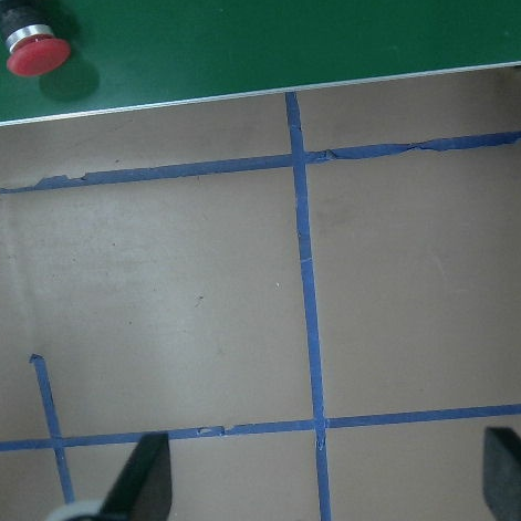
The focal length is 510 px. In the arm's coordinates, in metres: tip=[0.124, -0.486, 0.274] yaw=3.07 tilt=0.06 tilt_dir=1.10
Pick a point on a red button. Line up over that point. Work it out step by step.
Red button: pixel (38, 56)
Where the gripper would land: (308, 267)
Offset right in the image ≈ -0.166 m
Offset up in the image ≈ 0.154 m
Image right, in the arm's axes = (cos(yaw), sin(yaw)) = (cos(3.07), sin(3.07)) = (-0.997, 0.072)
Image up, in the arm's axes = (-sin(yaw), cos(yaw)) = (-0.072, -0.997)
Move = offset right × image right + offset up × image up = -0.166 × (-0.997, 0.072) + 0.154 × (-0.072, -0.997) = (0.154, -0.165) m
New position = tip + move = (0.124, -0.486) + (0.154, -0.165) = (0.278, -0.651) m
Distance to move = √(0.154² + (-0.165)²) = 0.226 m
Lined up before the move (within 0.02 m)? 0.226 ≥ 0.02, so no
